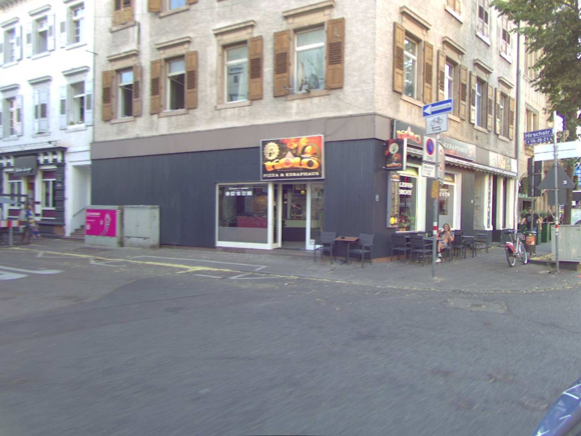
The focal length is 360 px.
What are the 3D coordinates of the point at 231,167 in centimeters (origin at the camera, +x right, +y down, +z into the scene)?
(-211, -172, 1271)

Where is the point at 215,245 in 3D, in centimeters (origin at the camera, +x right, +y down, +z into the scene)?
(-270, 97, 1306)

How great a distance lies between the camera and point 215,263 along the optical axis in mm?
10484

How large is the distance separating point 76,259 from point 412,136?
11298mm

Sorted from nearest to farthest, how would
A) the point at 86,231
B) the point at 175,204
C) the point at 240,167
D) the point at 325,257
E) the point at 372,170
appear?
the point at 372,170 < the point at 325,257 < the point at 240,167 < the point at 175,204 < the point at 86,231

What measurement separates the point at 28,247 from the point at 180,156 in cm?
711

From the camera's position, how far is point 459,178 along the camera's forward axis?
14.6 metres

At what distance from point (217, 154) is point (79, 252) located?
602 centimetres

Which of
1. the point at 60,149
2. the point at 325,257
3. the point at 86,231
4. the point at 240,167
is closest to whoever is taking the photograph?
the point at 325,257

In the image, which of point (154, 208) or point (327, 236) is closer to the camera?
point (327, 236)

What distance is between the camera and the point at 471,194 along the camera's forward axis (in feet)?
49.0

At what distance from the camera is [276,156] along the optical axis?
11.7 metres

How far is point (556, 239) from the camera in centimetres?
1066

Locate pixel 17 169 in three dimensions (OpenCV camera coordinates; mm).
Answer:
(-14140, -2410, 18429)

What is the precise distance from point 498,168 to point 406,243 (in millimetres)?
8422

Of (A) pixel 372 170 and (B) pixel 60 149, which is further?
(B) pixel 60 149

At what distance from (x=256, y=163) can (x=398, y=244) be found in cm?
533

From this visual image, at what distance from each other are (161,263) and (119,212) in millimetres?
5223

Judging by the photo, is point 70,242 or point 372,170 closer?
point 372,170

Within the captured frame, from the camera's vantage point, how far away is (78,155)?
54.8 feet

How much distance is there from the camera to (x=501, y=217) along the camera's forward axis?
17712 millimetres

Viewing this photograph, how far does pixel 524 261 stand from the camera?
11496mm

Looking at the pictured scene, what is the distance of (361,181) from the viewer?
10.8m
